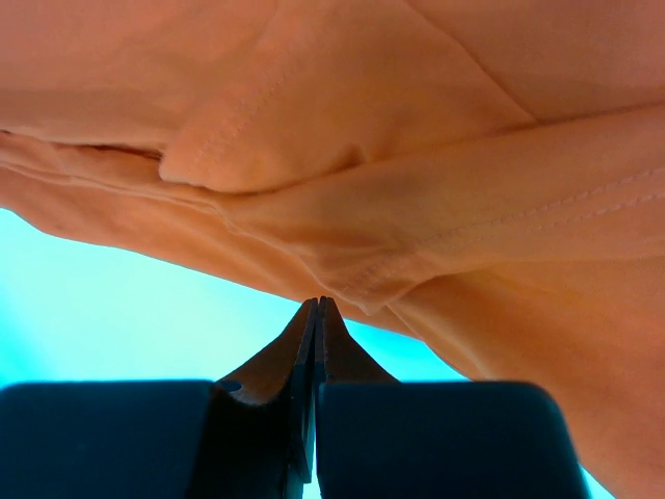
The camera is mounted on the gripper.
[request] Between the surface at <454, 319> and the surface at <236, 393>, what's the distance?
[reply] About 0.11m
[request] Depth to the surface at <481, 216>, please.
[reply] About 0.13m
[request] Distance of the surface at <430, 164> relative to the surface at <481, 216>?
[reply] About 0.02m
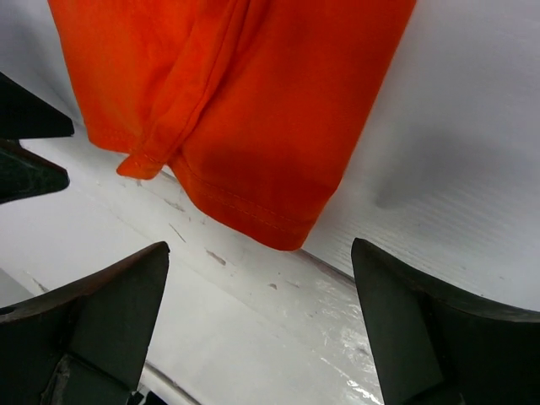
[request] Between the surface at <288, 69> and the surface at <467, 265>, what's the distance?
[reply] About 0.11m
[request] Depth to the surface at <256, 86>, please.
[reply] About 0.14m
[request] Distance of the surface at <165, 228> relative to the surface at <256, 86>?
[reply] About 0.17m
